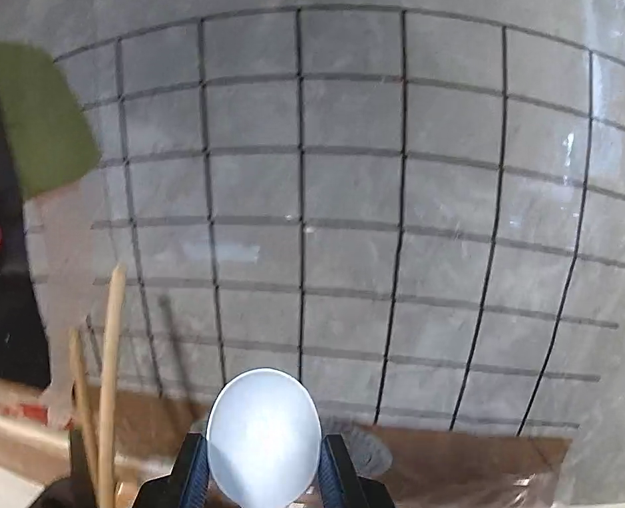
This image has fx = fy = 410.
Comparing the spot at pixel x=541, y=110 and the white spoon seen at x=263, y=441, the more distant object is the spot at pixel x=541, y=110.
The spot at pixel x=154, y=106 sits 16.5cm from the camera.
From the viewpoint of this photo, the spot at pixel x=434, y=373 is 18.2cm away.
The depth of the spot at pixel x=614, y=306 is 15.8cm.
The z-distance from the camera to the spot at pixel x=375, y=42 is 14.6cm.
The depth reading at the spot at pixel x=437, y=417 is 18.9cm.
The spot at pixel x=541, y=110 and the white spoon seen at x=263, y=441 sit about 16.2cm from each other.
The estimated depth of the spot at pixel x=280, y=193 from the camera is 17.0cm.
